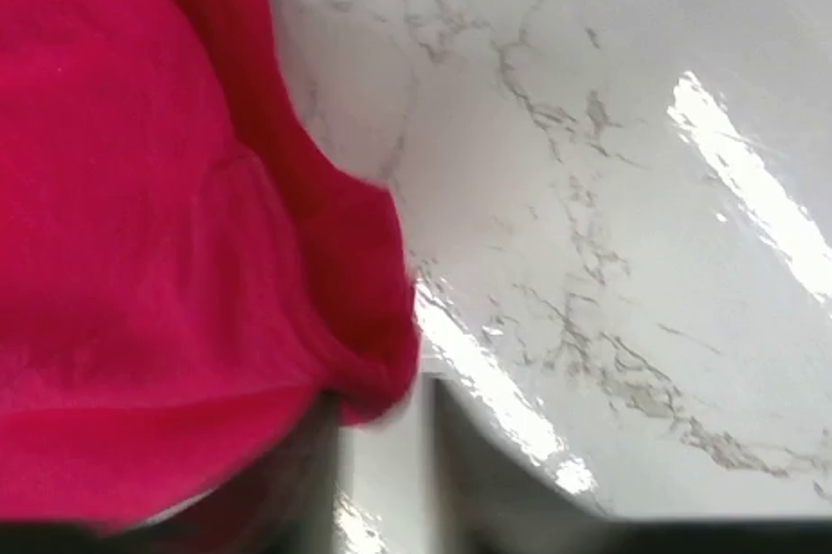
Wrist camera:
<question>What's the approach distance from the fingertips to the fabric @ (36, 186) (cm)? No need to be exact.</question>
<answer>12 centimetres.</answer>
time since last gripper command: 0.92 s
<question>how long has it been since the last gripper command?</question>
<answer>0.92 s</answer>
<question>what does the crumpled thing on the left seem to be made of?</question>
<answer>soft fabric</answer>
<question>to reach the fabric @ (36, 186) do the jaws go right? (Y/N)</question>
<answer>N</answer>
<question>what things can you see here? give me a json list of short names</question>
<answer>["red cloth", "marble-look surface", "gripper fingers"]</answer>
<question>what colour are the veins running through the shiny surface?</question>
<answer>greyish brown</answer>
